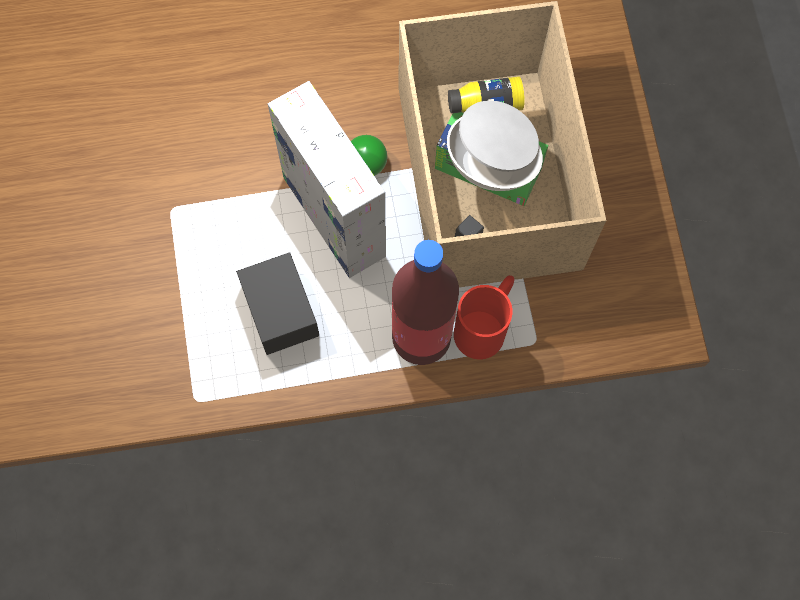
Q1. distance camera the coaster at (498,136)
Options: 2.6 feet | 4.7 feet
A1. 4.7 feet

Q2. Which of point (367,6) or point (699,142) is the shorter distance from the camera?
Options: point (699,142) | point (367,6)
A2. point (367,6)

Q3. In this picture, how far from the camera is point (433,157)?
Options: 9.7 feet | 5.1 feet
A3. 5.1 feet

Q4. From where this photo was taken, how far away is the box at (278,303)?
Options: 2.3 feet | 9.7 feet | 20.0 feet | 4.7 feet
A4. 4.7 feet

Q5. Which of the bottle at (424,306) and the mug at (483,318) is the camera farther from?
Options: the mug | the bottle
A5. the mug

